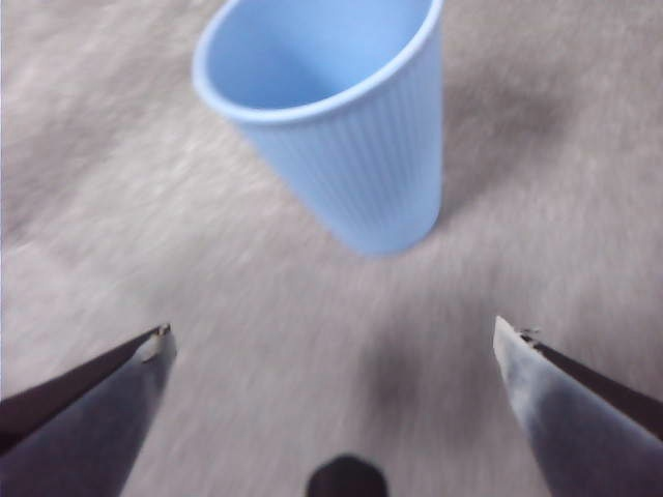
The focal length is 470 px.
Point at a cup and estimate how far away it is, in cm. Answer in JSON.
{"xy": [332, 115], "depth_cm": 13.1}
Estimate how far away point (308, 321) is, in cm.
22.0
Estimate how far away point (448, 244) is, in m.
0.218
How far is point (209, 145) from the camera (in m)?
0.304
